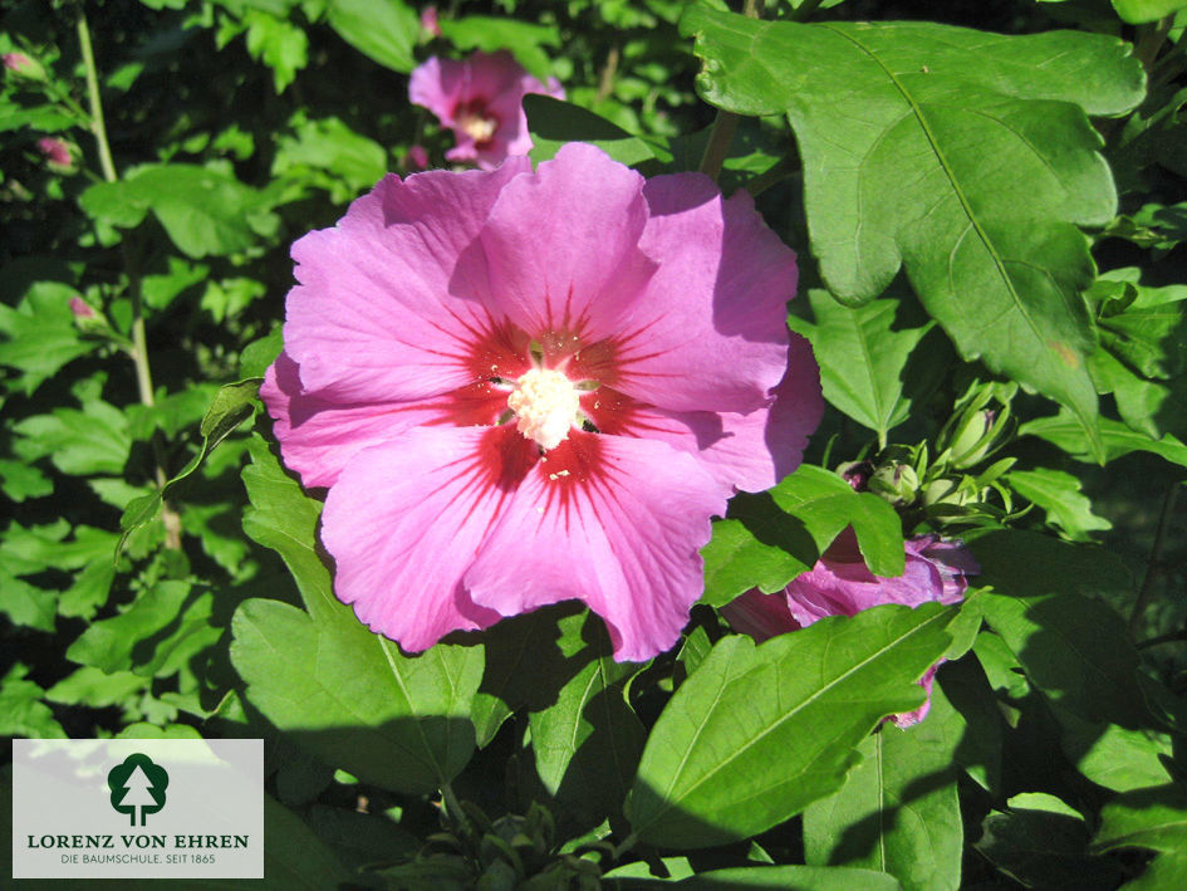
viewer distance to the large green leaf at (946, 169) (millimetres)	216
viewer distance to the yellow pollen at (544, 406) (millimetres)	267
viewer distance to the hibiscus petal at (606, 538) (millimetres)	248
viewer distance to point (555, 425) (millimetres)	267
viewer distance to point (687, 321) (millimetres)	245
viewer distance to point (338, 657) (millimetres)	250
